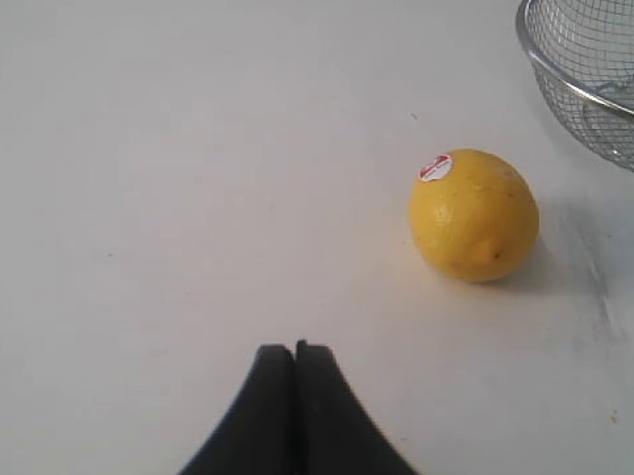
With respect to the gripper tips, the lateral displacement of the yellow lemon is 3.0 in right.
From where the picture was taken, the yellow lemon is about 10.5 in away.
